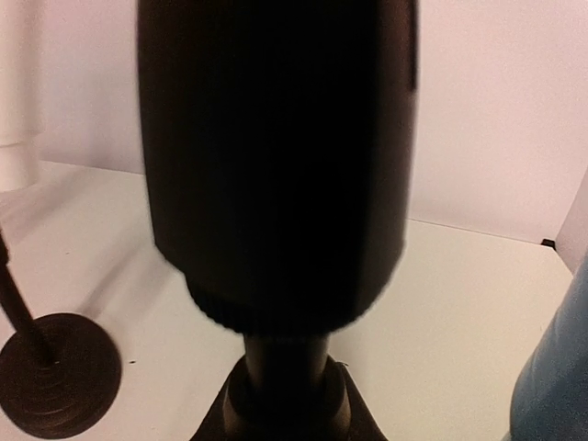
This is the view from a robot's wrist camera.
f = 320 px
Input: I'd like the distance from the camera to point x=540, y=265. Tell me briefly.
Output: Seen from the camera, point x=540, y=265 lies at a depth of 36.0cm.
Input: Could you check which is nearer to the camera, point x=175, y=382 or point x=48, y=246? Tell me briefly.
Output: Checking point x=175, y=382 against point x=48, y=246, the one with less depth is point x=175, y=382.
Input: What's the camera depth reading for point x=425, y=157? Tell me briefly.
Output: Relative to the camera, point x=425, y=157 sits at a depth of 42.3cm.
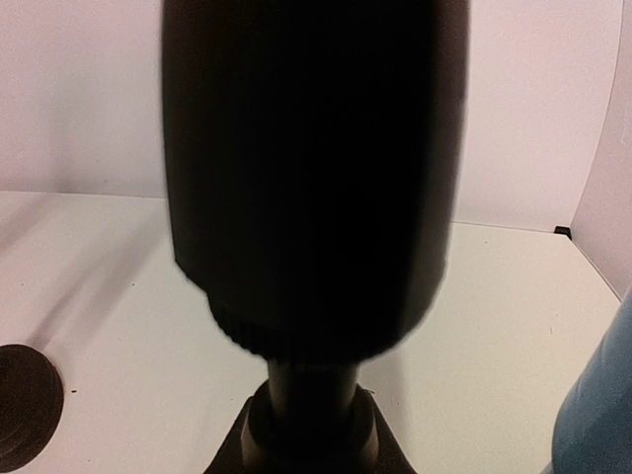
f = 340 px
Input: I'd like the distance from the camera to point x=159, y=358. Tell me briefly.
Output: Seen from the camera, point x=159, y=358 lies at a depth of 22.2cm.
Input: Could you check which is nearer to the camera, point x=95, y=31 or point x=212, y=427? Tell me briefly.
Output: Checking point x=95, y=31 against point x=212, y=427, the one with less depth is point x=212, y=427.
Input: What's the camera depth reading for point x=153, y=93? Tell me briefly.
Output: Relative to the camera, point x=153, y=93 sits at a depth of 40.8cm.
